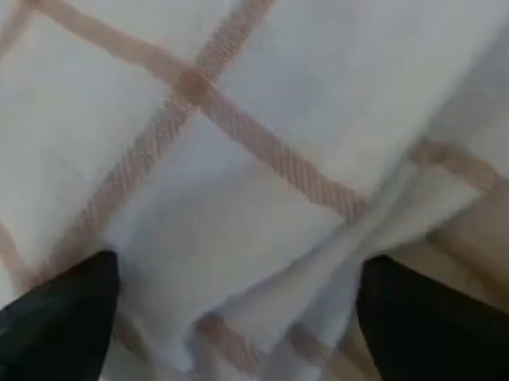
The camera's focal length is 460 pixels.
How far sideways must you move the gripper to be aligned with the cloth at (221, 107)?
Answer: Left: 0.5 cm.
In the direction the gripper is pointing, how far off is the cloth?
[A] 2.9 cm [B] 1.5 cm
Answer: B
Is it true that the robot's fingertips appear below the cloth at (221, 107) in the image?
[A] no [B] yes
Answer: B
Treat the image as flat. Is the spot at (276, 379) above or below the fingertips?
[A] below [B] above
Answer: A
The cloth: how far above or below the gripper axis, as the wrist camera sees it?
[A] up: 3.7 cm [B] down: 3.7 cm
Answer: A
